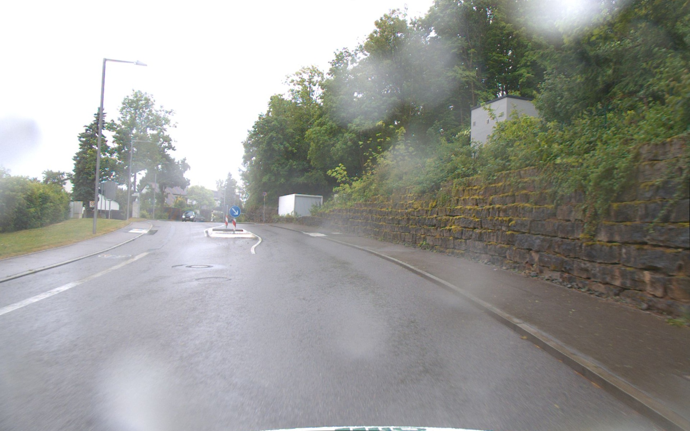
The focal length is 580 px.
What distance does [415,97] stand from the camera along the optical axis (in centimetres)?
5557

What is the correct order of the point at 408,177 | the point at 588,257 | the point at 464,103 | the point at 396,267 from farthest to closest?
1. the point at 464,103
2. the point at 408,177
3. the point at 396,267
4. the point at 588,257

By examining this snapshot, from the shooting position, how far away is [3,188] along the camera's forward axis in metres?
28.0

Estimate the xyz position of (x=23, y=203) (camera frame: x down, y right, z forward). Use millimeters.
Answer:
(-443, -17189, 30528)

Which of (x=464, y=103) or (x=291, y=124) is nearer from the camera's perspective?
(x=464, y=103)

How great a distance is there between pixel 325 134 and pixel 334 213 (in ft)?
33.6

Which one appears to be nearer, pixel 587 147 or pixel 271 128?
pixel 587 147

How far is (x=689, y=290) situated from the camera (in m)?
8.20

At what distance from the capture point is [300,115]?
217ft

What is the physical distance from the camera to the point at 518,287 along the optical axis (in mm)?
11713

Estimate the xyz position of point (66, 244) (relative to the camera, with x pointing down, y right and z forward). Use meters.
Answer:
(1.14, -10.61, 21.67)

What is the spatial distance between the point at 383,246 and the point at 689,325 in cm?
1802

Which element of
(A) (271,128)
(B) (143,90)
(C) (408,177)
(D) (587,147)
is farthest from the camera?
(B) (143,90)

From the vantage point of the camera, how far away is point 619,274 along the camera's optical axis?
10.1 m

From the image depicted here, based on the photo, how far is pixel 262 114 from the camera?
6539 cm

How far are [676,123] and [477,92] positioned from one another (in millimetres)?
41530

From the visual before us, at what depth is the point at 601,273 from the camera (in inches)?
428

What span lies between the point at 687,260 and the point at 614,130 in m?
5.06

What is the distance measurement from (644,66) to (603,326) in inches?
311

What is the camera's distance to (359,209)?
120ft

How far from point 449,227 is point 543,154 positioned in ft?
20.2

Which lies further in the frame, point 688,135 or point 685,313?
point 688,135

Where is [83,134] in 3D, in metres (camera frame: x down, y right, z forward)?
(-9.33, -33.59, 72.86)
